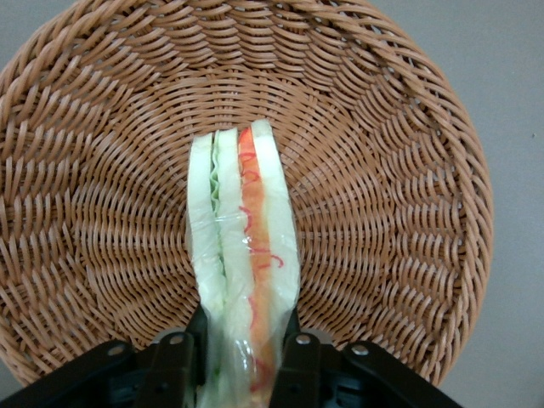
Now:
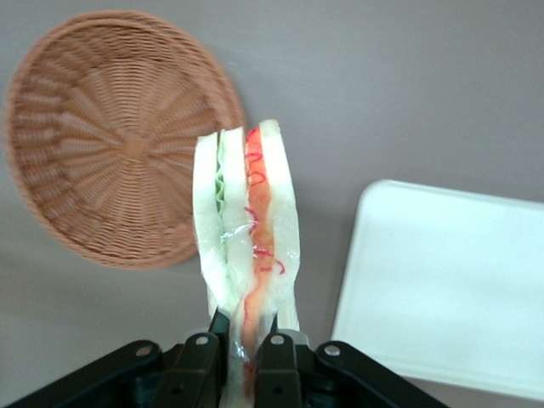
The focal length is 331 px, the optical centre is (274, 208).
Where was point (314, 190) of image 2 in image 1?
[501, 367]
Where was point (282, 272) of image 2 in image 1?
moved
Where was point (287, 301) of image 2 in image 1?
moved
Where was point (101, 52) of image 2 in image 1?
[223, 47]
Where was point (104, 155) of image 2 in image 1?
[164, 232]
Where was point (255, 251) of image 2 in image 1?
moved
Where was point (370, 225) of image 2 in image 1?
out of view
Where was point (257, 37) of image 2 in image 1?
[499, 103]
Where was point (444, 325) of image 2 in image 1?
out of view
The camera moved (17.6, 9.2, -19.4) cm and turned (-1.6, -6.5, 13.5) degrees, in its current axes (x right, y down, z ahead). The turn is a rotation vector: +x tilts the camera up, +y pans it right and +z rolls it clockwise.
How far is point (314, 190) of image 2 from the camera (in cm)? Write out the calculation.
In image 1: (501, 367)
Lens distortion: small
Without the rotation = (501, 367) rotated by (1.6, 6.5, -13.5) degrees = (592, 304)
Disparity in x = 592 - 314 = 278 px
Pixels from centre = 592 - 274 = 318 px
Depth = (focal length * move right - pixels from centre * move ahead) / disparity = (331 * 17.6 - 318 * (-19.4)) / 278 = (5825.6 - (-6169.2)) / 278 = 11994.8 / 278 = 43.1 cm
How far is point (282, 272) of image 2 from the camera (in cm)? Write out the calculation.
In image 1: it moved, so can't triangulate
Estimated depth: about 13.8 cm
